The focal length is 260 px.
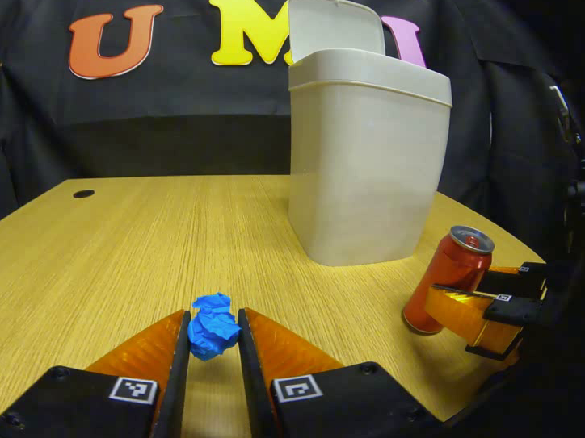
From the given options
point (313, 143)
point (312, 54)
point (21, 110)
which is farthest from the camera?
point (21, 110)

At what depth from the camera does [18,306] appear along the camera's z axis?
0.445ft

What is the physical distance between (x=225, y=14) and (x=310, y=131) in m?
0.57

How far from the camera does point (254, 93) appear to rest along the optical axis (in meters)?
0.60

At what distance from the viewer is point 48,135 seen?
0.43 m

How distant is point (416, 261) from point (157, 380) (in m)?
0.36

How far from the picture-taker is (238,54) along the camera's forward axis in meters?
0.54

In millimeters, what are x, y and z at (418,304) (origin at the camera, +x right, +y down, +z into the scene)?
(127, 90, 216)

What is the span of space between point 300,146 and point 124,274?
28.3 cm

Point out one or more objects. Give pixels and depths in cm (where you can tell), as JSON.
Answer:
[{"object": "tall off-white plastic garbage bin", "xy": [364, 165], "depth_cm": 25.7}, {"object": "small blue crumpled paper ball", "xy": [212, 324], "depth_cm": 11.7}, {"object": "red aluminium pop can", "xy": [449, 279]}, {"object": "light wooden desk", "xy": [90, 266], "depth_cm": 23.2}]

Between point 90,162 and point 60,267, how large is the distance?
473 mm

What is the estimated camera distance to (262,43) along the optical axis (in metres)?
0.54

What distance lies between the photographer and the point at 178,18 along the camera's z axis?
43.3 centimetres

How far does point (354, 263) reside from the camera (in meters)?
0.32

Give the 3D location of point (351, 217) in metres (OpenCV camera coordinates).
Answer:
(0.066, -0.002, 0.285)

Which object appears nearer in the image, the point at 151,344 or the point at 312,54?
the point at 151,344

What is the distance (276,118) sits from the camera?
0.63m

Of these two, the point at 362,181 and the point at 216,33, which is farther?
the point at 216,33
